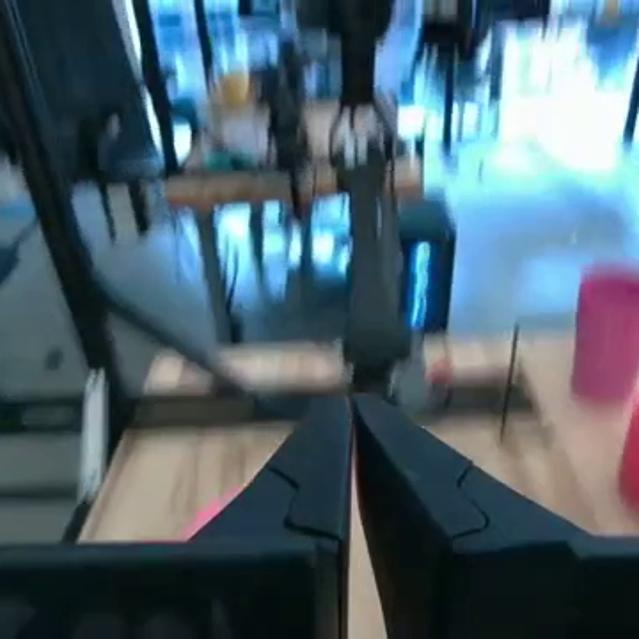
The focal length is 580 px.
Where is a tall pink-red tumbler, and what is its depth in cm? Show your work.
Location: (623, 293)
Edge pixels: (614, 402), (626, 267)
Size in pixels = √((626 − 614)² + (402 − 267)²) = 136 px
Real size ≈ 13.5 cm
Depth = focal length × real size ÷ size in pixels = 580 × 13.5 ÷ 136 = 57.6 cm
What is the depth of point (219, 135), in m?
2.045
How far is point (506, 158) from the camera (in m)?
4.260
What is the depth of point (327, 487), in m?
0.069
